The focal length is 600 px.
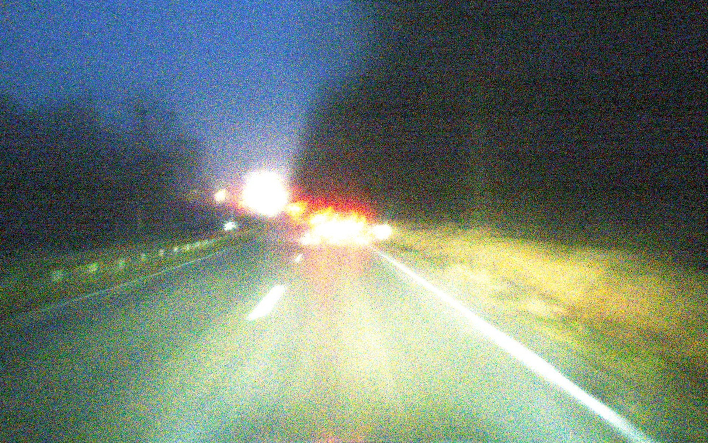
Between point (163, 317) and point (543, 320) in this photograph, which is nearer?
point (543, 320)

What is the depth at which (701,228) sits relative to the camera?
12098mm

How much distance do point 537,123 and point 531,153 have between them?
1008 millimetres

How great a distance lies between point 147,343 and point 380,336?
2.95 m

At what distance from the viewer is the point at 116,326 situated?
847 centimetres

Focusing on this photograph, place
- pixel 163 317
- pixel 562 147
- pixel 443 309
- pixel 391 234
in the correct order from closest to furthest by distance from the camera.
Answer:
1. pixel 163 317
2. pixel 443 309
3. pixel 562 147
4. pixel 391 234

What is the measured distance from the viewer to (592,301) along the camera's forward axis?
9.61m

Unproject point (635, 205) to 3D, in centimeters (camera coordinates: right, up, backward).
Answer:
(635, 26, -1374)

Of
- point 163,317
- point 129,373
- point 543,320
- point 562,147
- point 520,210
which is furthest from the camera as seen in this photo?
point 520,210

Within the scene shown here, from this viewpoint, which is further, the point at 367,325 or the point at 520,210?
the point at 520,210

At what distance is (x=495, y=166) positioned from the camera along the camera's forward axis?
23.8 m

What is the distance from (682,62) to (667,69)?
0.88 m

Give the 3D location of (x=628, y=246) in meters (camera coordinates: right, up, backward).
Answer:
(5.43, -0.55, -12.00)

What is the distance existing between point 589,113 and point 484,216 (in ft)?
27.3

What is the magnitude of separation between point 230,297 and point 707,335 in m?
7.82

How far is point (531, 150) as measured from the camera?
848 inches

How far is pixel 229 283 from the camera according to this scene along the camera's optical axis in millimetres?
14231

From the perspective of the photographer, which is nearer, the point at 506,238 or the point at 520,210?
the point at 506,238

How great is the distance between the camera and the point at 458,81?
953 inches

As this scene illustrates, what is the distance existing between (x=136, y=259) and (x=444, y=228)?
19098 mm

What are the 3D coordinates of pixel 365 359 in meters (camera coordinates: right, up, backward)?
(0.06, -1.52, -6.73)

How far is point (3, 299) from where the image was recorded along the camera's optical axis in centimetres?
1042

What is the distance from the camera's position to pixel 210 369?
6.17 meters
